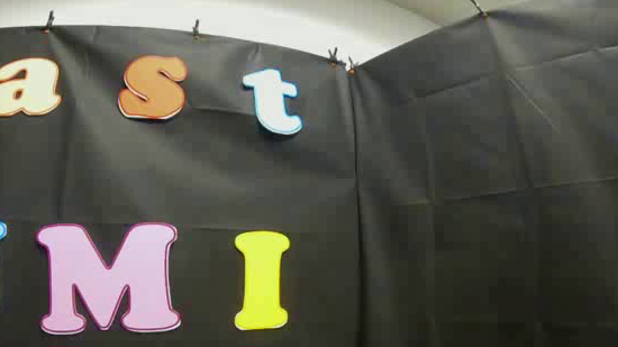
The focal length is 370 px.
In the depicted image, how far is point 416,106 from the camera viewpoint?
4.104 feet

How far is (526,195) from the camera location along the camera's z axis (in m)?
0.863

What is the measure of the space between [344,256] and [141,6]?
1.300m

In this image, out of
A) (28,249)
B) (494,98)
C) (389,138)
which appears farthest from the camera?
(389,138)

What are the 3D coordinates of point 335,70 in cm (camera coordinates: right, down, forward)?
(13.0, -50.5, 149.7)

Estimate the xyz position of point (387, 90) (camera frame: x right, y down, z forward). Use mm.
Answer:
(317, -378, 1377)

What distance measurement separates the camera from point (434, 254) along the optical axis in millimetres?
1025

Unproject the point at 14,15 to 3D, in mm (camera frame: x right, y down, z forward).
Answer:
(-989, -757, 870)

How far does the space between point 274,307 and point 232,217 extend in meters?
0.320

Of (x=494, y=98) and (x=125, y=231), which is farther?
(x=494, y=98)

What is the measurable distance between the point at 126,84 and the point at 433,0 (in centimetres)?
191.7

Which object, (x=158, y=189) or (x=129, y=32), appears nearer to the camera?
(x=158, y=189)

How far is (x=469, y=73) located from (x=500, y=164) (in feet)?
1.238

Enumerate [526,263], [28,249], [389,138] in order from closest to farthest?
[28,249] < [526,263] < [389,138]

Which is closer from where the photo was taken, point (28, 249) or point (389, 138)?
point (28, 249)

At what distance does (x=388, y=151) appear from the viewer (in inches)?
50.98

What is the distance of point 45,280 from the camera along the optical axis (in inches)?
25.52

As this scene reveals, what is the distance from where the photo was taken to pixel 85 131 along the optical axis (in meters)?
0.838

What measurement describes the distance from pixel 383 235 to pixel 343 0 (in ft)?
4.997

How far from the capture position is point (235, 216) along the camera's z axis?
0.996 metres

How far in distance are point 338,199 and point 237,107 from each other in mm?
482

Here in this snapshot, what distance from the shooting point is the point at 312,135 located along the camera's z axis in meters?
1.273

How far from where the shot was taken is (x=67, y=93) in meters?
0.841
